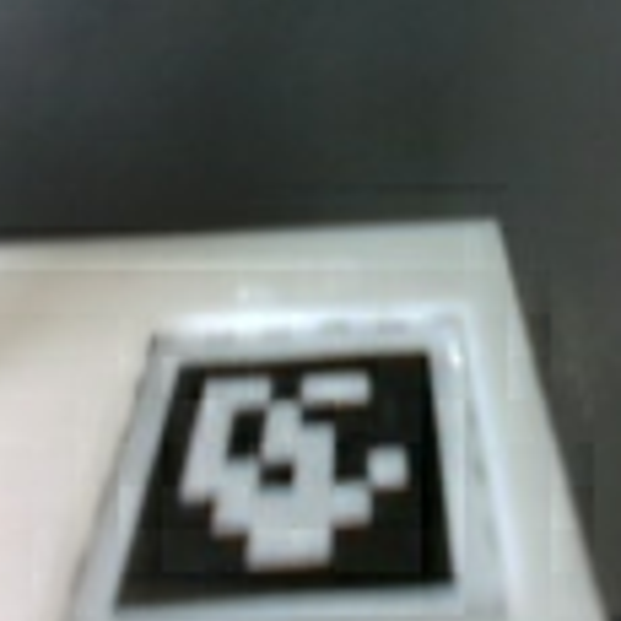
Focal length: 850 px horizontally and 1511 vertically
(1) Estimate the distance from the camera to the surface at (x=396, y=218). Roughly is fine.
Solution: About 130 mm.
(2) Estimate the distance from the camera to the surface at (x=337, y=175). Roughly is fine.
Solution: About 128 mm.
(3) Estimate the distance from the camera to the surface at (x=569, y=413). Roughly is fine.
Solution: About 138 mm.
